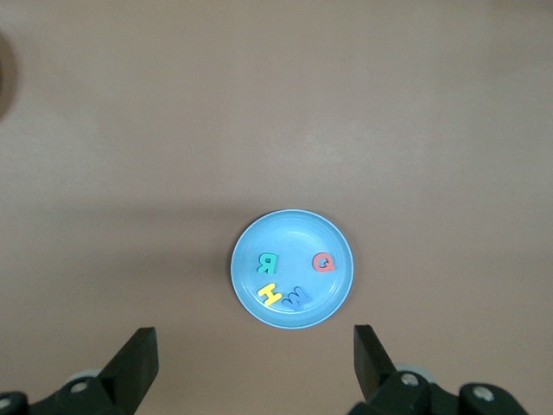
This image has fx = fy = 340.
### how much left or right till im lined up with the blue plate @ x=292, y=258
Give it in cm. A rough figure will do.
right: 4 centimeters

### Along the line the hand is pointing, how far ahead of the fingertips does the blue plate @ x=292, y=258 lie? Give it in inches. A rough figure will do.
about 15 inches

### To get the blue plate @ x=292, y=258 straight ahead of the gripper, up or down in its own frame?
down

